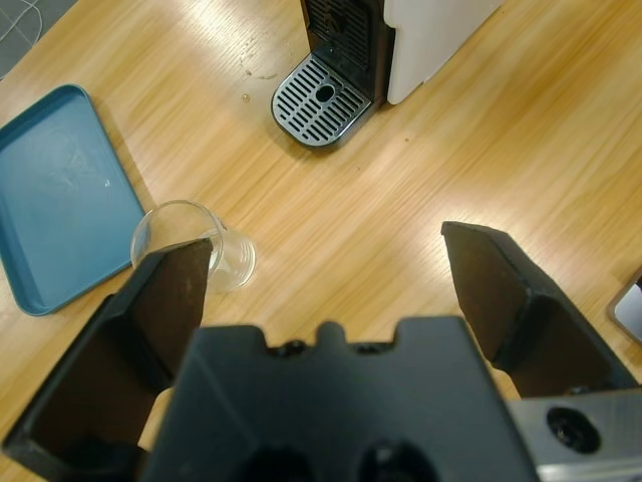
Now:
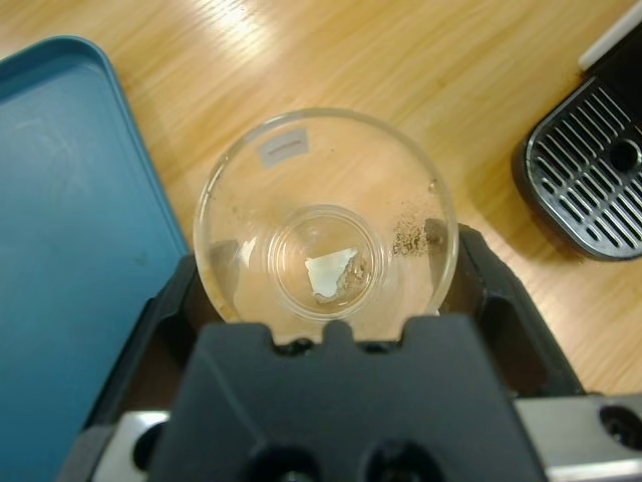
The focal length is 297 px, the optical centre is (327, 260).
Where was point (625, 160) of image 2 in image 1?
[326, 95]
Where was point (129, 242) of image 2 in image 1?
[102, 177]
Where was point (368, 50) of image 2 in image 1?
[210, 64]
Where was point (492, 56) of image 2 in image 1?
[275, 54]
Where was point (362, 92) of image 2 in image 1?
[207, 86]
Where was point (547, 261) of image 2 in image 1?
[305, 159]
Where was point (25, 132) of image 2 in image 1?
[53, 134]
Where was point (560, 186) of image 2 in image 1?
[289, 115]
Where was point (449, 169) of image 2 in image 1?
[253, 118]
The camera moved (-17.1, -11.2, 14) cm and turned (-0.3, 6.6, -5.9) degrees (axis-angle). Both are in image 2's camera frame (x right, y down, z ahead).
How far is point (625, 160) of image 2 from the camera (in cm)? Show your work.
Match in image 1: (326, 95)
Lens distortion: too large to triangulate
Estimated depth ≈ 14.9 cm
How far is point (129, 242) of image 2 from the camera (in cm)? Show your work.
Match in image 1: (102, 177)
Lens distortion: small
Without the rotation = (102, 177) rotated by (0.3, -6.6, 5.9) degrees = (54, 140)
Shift in y = 140 − 242 = -102 px
Pixels from centre = 140 − 260 = -120 px
Depth = (focal length × move down − pixels from centre × move ahead) ÷ shift = (297 × (-11.2) − (-120) × 14) ÷ (-102) = (-3326.4 − (-1680)) ÷ (-102) = -1646.4 ÷ (-102) = 16.1 cm
